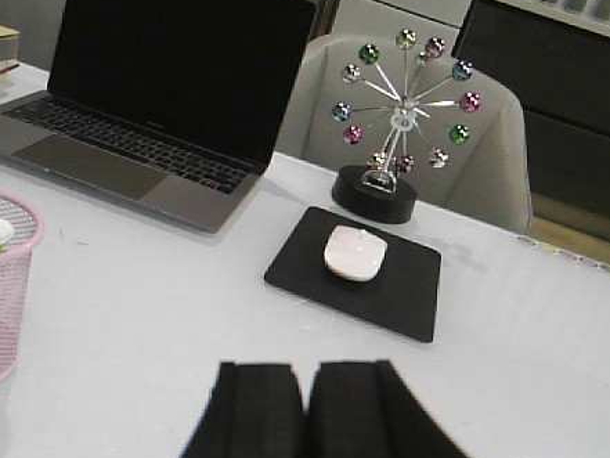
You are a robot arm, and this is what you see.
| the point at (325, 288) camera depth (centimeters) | 63.6 |
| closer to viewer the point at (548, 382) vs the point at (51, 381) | point at (51, 381) |
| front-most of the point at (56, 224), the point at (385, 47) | point at (56, 224) |
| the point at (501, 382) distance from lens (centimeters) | 58.6 |
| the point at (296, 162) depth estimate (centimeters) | 92.5 |
